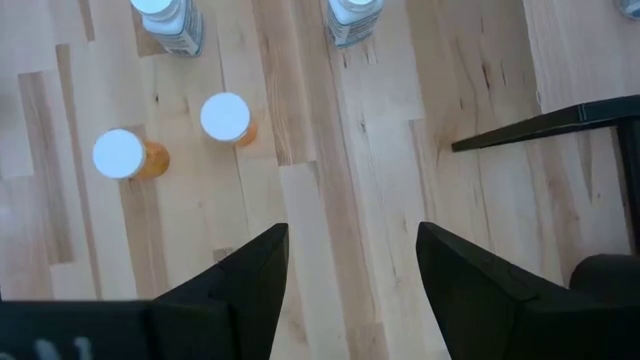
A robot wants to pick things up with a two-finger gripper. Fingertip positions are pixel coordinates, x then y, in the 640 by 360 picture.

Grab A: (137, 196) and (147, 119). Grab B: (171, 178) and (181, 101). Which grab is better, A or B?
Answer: A

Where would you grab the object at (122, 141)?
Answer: [[129, 189], [142, 124]]

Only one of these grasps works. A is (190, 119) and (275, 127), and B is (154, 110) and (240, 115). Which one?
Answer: A

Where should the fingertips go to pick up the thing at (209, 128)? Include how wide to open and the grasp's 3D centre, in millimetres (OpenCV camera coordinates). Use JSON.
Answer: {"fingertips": [[211, 148], [254, 99]], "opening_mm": 66, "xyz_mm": [-91, -60, 327]}

